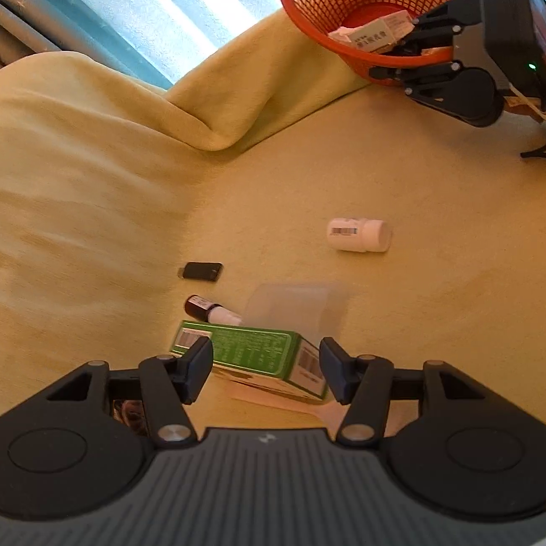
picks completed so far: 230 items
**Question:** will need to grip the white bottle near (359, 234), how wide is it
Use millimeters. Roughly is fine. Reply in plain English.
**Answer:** I'd say 26 millimetres.

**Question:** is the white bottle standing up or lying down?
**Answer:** lying on its side

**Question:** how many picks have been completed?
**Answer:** 230 items have been picked so far.

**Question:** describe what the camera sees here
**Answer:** A black gripper faces a yellow cloth with a green box, a white bottle, a small dark bottle with a pale cap and a small black item on it, with an orange-red basket and another black gripper at the top right.

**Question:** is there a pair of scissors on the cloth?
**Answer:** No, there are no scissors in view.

